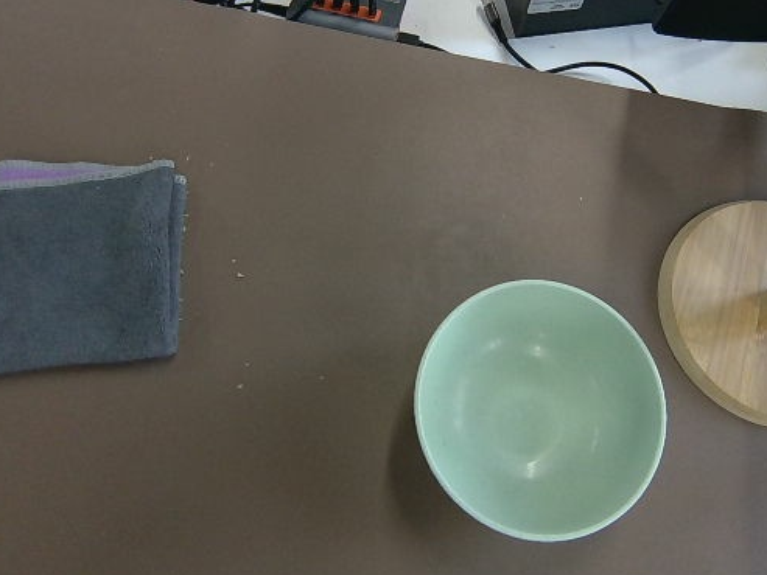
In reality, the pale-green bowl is 13.3 cm wide.
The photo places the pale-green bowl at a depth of 42.1 cm.
